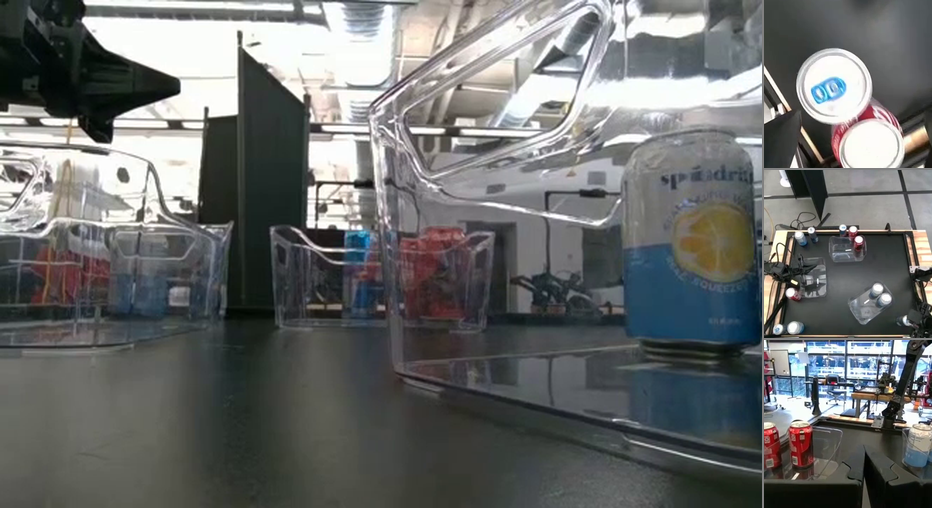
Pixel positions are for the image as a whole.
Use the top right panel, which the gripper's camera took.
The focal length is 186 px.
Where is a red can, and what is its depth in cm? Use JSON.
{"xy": [868, 141], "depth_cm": 14.8}
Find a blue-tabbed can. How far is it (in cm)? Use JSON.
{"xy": [833, 85], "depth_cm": 12.3}
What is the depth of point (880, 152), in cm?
14.9
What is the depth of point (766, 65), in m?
0.24
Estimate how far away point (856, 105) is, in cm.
12.8
